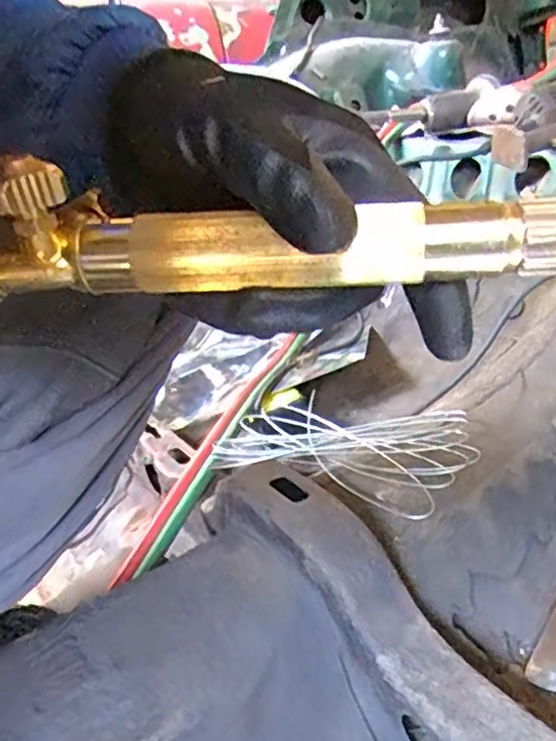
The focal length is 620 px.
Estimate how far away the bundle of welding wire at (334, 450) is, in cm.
52.7
